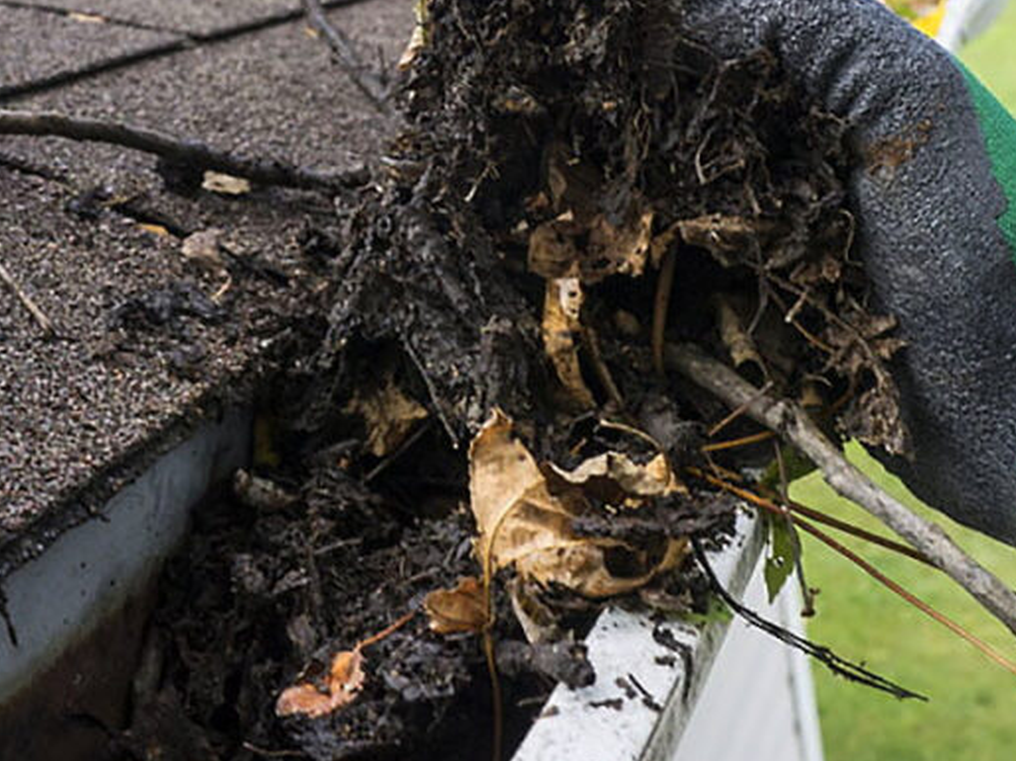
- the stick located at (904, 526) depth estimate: 15.6in
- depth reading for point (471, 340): 16.5in
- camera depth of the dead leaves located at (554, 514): 15.2in
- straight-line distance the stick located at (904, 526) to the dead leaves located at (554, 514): 3.2in
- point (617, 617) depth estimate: 15.1in
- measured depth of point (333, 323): 16.6in
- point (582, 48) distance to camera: 16.4in
